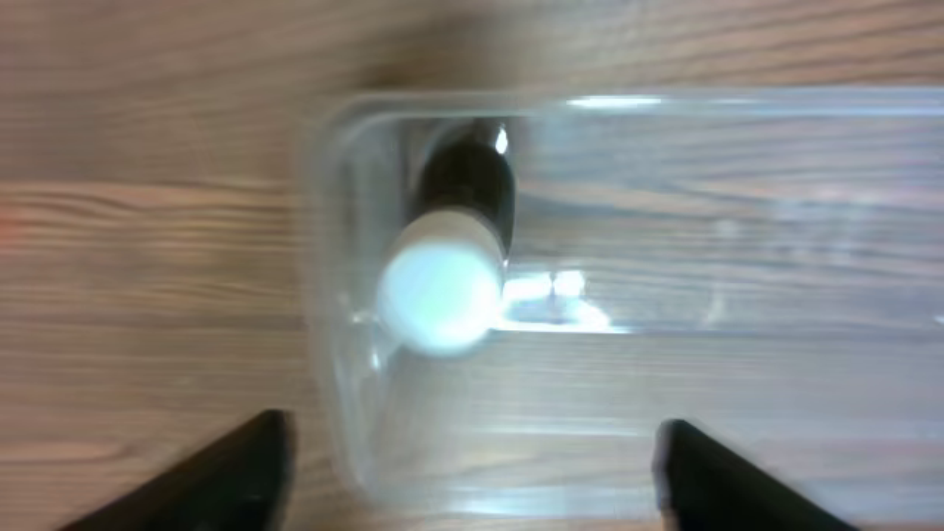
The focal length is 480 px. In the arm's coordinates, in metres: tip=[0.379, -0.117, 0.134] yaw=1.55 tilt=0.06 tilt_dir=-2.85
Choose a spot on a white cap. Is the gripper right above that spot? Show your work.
White cap: pixel (444, 272)
Where the gripper would land: (474, 312)
Offset right in the image ≈ -0.009 m
Offset up in the image ≈ 0.013 m
Image right, in the arm's axes = (cos(yaw), sin(yaw)) = (cos(1.55), sin(1.55)) = (0.021, 1.000)
Image up, in the arm's axes = (-sin(yaw), cos(yaw)) = (-1.000, 0.021)
Move = offset right × image right + offset up × image up = -0.009 × (0.021, 1.000) + 0.013 × (-1.000, 0.021) = (-0.013, -0.009) m
Goal = tip + move = (0.379, -0.117) + (-0.013, -0.009) = (0.366, -0.126) m
Length of the move = √((-0.013)² + (-0.009)²) = 0.016 m
Lined up (within 0.02 m)? 0.016 < 0.02, so yes
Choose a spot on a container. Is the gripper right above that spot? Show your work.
Container: pixel (723, 295)
Where the gripper would land: (474, 312)
Offset right in the image ≈ 0.123 m
Offset up in the image ≈ -0.035 m (as if seen from straight overhead; perspective puts the point's pixel above the landing spot)
Image right, in the arm's axes = (cos(yaw), sin(yaw)) = (cos(1.55), sin(1.55)) = (0.021, 1.000)
Image up, in the arm's axes = (-sin(yaw), cos(yaw)) = (-1.000, 0.021)
Move = offset right × image right + offset up × image up = 0.123 × (0.021, 1.000) + (-0.035) × (-1.000, 0.021) = (0.038, 0.122) m
Goal = tip + move = (0.379, -0.117) + (0.038, 0.122) = (0.417, 0.005) m
Length of the move = √(0.038² + 0.122²) = 0.128 m
Lined up (within 0.02 m)? 0.128 ≥ 0.02, so no
